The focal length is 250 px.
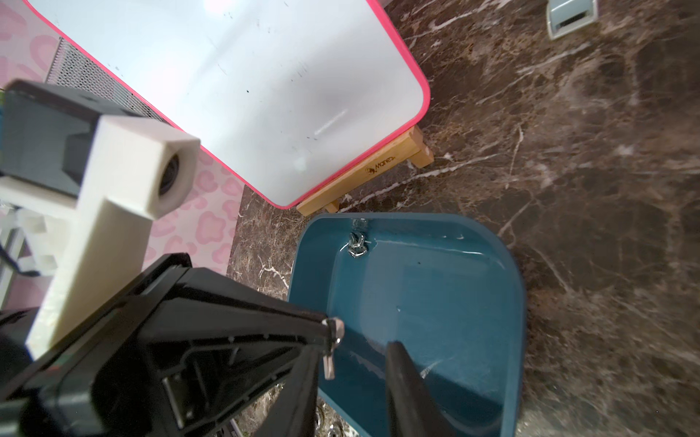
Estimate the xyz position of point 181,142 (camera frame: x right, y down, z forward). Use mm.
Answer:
(-64, -28, 94)

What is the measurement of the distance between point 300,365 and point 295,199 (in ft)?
0.984

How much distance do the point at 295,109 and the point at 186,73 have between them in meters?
0.125

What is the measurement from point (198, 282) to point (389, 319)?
199 millimetres

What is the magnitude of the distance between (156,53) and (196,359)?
29.6 cm

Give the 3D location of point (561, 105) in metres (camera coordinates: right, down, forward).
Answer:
(0.170, -0.084, 0.193)

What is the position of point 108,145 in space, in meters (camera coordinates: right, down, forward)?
(-0.078, -0.023, 0.080)

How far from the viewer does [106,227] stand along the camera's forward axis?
0.295 feet

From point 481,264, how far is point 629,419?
0.361 ft

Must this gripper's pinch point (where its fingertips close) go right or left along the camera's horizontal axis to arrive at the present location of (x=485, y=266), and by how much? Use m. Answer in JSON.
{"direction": "right", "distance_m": 0.116}

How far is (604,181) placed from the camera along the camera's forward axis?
167 mm

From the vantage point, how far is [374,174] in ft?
0.867

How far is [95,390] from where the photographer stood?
0.252ft

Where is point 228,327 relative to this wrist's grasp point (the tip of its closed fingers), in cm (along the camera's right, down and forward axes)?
(-5.2, -0.7, 1.1)

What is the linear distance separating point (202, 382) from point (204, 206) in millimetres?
701

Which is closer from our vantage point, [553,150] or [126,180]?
[126,180]

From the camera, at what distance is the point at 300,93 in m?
0.242

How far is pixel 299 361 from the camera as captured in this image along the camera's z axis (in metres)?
0.082

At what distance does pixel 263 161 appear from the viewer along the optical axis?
0.325 meters

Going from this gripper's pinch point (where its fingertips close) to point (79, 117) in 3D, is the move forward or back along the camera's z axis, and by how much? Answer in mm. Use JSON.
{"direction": "back", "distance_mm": 18}

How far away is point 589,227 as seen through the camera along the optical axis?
16.8cm

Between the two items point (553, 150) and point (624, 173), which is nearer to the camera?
point (624, 173)

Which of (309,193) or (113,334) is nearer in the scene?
(113,334)

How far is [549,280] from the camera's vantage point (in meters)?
0.177

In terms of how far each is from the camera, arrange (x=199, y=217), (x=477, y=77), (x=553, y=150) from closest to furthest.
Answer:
(x=553, y=150) < (x=477, y=77) < (x=199, y=217)

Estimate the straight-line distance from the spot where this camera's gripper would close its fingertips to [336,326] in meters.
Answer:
0.038

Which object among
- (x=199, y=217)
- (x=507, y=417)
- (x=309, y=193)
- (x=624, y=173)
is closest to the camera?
(x=507, y=417)
